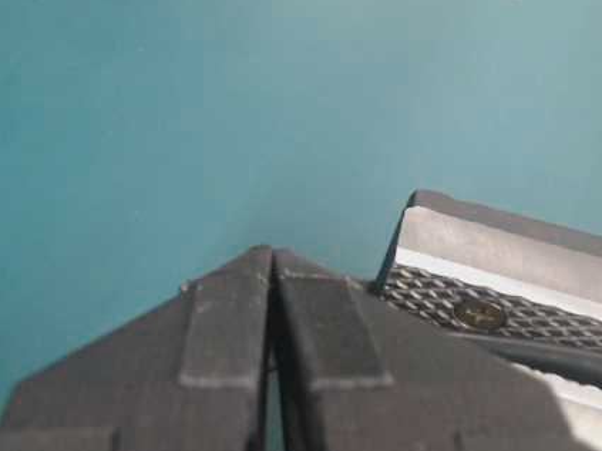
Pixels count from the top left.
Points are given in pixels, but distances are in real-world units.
the spot at pixel (208, 142) to the spot at pixel (140, 123) straight line: 2.1 centimeters
viewer distance to the spot at pixel (160, 262): 23.7 centimeters
viewer distance to the spot at pixel (208, 142): 26.7 centimeters
camera depth of the spot at pixel (433, 37): 31.2 centimeters
the spot at pixel (256, 229) depth value: 25.0 centimeters
farther object (the spot at pixel (96, 308) | the spot at pixel (140, 123)): the spot at pixel (140, 123)
distance the spot at pixel (96, 308) to the spot at pixel (256, 229): 5.0 centimeters
the spot at pixel (174, 135) z-depth: 26.6 centimeters
